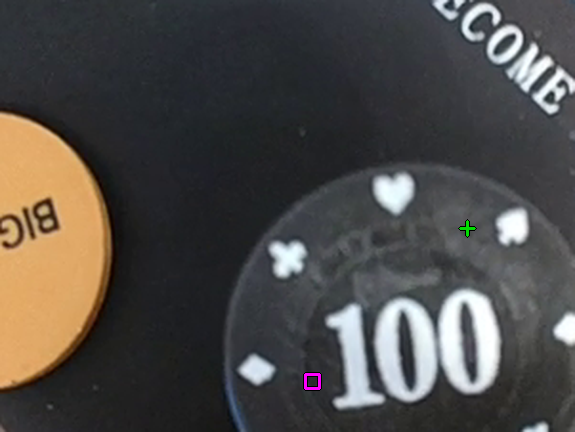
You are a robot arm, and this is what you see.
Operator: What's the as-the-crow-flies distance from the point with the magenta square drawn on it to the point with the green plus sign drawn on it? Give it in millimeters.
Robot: 22
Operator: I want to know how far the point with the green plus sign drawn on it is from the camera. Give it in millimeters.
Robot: 61
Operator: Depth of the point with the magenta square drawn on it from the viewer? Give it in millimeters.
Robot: 63
